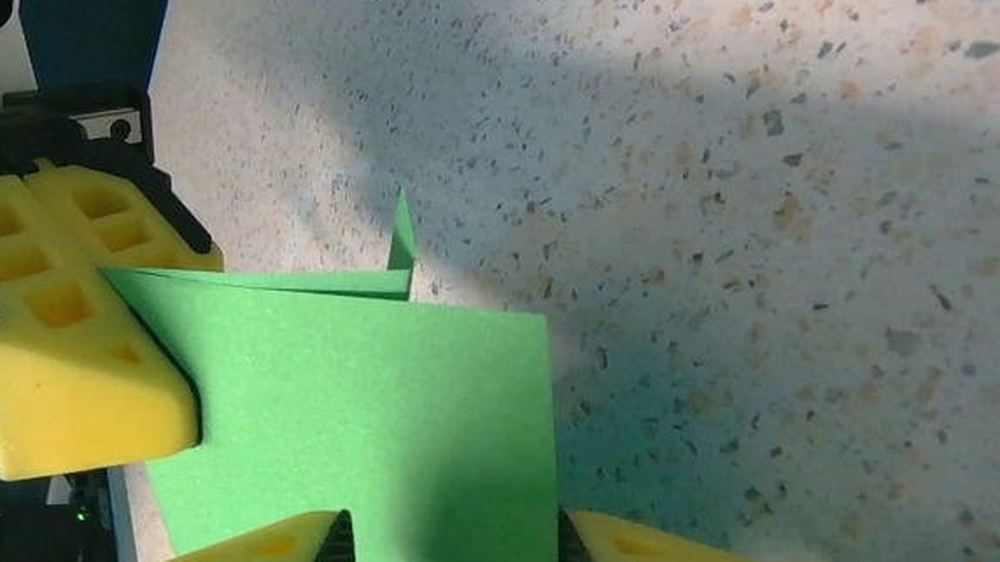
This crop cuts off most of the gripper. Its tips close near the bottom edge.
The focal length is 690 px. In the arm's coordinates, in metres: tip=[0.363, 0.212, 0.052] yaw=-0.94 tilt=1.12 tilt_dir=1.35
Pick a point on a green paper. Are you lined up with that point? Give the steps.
Green paper: pixel (394, 414)
Where the gripper would land if lowered vertically: (477, 543)
Offset right in the image ≈ -0.006 m
Offset up in the image ≈ 0.018 m
Image right, in the arm's axes = (cos(yaw), sin(yaw)) = (cos(-0.94), sin(-0.94)) = (0.590, -0.808)
Image up, in the arm's axes = (-sin(yaw), cos(yaw)) = (0.808, 0.590)
Move = offset right * image right + offset up * image up = -0.006 * (0.590, -0.808) + 0.018 * (0.808, 0.590) = (0.011, 0.015) m
Goal = tip + move = (0.363, 0.212) + (0.011, 0.015) = (0.374, 0.227) m
Distance to move = sqrt(0.011^2 + 0.015^2) = 0.019 m
Lined up (within 0.02 m)? 0.019 < 0.02, so yes
